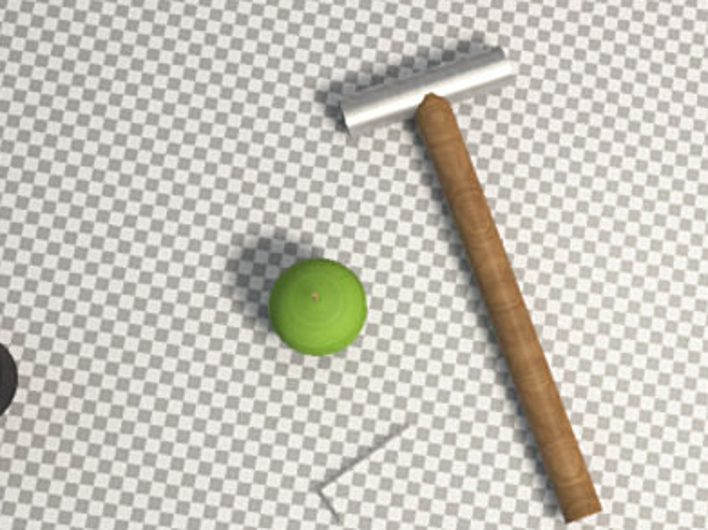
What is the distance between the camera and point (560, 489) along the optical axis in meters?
0.953

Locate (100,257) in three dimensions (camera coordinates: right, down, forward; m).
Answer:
(-0.157, -0.005, 1.012)

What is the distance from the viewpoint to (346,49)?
40.82 inches

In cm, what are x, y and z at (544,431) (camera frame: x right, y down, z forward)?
(11.5, 10.2, 95.8)

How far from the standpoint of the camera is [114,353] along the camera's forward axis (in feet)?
3.280

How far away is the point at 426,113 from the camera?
39.43 inches

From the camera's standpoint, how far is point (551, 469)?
37.67 inches

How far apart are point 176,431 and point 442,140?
244 mm

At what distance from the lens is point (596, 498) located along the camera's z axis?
0.953 meters

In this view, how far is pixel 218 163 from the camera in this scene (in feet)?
3.356

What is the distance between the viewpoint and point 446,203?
1.000 meters

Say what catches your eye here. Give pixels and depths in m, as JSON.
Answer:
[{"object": "hex key", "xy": [350, 467], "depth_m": 0.978}, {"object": "hammer", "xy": [484, 248], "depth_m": 0.981}]

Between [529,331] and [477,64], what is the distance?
17.5 centimetres
